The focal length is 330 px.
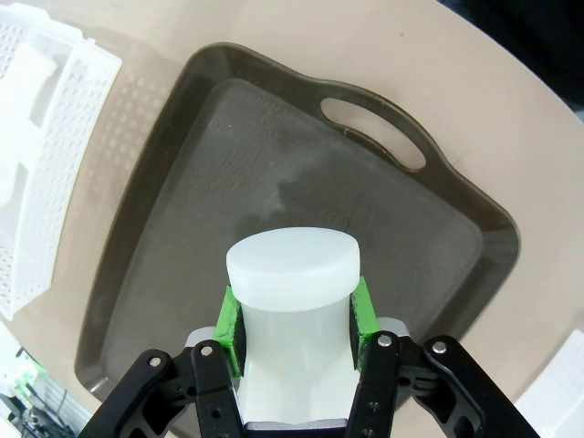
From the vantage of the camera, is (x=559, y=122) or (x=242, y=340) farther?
(x=559, y=122)

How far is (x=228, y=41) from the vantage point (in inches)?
9.09

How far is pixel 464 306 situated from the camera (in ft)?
0.759

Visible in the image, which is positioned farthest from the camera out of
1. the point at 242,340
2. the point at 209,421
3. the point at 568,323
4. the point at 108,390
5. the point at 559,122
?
the point at 108,390

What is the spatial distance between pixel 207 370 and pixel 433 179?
19.1 cm

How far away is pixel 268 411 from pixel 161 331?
0.638ft

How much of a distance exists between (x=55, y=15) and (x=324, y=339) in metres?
0.414

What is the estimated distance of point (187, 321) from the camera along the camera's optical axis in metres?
0.278

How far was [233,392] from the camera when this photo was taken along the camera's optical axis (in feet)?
0.272

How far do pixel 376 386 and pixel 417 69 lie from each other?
0.724 feet

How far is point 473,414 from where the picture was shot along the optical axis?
0.069m

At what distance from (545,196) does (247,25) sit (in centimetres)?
27.9

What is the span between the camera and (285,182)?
241 millimetres

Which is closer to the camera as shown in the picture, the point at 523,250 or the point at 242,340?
the point at 242,340

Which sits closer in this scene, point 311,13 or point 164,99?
point 311,13

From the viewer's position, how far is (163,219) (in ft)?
0.857

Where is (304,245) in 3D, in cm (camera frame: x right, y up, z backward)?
(0.5, -0.7, -13.7)

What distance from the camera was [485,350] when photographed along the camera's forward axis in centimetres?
24.9

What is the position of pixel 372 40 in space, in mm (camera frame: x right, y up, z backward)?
(60, 139, -216)

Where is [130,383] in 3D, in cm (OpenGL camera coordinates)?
(-4.9, -4.7, -8.4)

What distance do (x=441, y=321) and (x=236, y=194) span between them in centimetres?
19.1

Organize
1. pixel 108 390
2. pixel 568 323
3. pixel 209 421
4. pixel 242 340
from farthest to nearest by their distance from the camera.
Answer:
pixel 108 390, pixel 568 323, pixel 242 340, pixel 209 421

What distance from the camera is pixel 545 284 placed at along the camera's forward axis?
0.754 feet
